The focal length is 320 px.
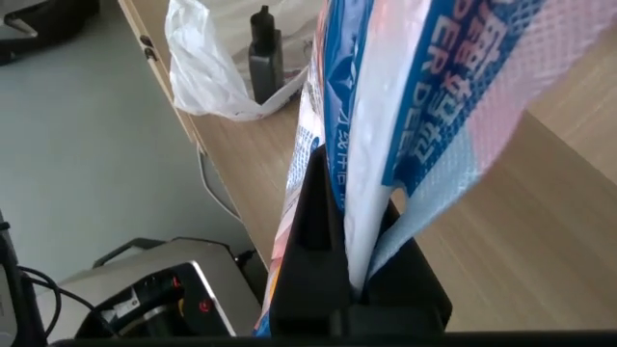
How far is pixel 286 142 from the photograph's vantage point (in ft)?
1.263

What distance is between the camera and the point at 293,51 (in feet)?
1.536

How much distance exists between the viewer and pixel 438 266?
1.095ft

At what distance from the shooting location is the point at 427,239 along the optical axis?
346 millimetres

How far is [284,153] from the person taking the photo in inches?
14.86
